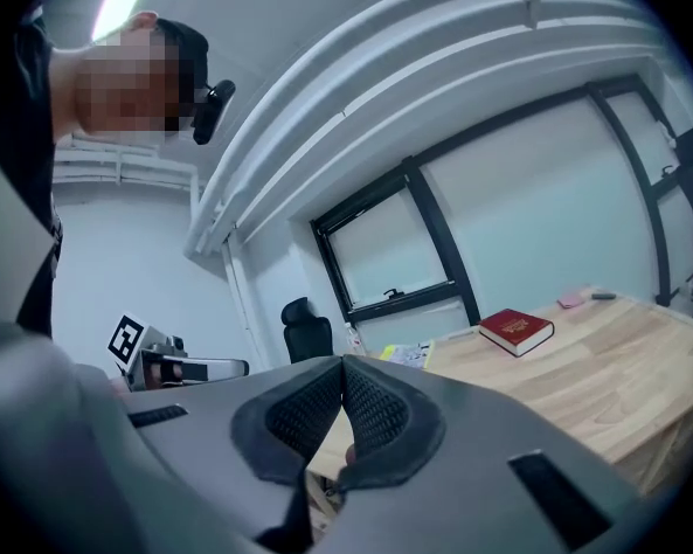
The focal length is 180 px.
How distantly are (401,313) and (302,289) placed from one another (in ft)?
2.541

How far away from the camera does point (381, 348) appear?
4.674ft

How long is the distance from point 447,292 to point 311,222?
1.219 metres

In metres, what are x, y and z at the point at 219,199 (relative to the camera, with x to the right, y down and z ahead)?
(-0.871, -0.523, 0.975)

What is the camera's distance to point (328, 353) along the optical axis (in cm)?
110.3

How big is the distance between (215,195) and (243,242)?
2.568 ft

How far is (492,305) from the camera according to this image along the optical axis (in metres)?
0.954

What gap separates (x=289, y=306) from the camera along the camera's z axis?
4.342ft

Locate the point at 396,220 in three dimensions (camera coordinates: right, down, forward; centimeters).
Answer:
(36.4, -40.7, 120.4)

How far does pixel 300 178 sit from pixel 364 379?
1.390m

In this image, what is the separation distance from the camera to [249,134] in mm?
644

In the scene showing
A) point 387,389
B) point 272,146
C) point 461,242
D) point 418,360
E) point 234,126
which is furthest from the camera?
point 234,126

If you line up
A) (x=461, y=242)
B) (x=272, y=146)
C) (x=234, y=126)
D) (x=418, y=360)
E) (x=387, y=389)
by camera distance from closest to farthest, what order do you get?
1. (x=387, y=389)
2. (x=418, y=360)
3. (x=272, y=146)
4. (x=461, y=242)
5. (x=234, y=126)

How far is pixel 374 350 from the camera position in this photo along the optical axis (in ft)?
4.794

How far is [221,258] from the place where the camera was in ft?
5.618

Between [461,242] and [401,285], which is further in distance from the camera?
[401,285]

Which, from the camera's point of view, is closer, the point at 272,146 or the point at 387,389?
the point at 387,389

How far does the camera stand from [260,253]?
1566mm

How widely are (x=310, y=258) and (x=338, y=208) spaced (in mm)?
473

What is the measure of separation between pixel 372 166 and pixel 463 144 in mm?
654

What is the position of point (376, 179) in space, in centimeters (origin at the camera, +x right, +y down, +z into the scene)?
(22.6, -71.4, 117.2)

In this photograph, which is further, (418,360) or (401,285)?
(401,285)

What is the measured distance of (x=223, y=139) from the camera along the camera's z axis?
4.318 feet
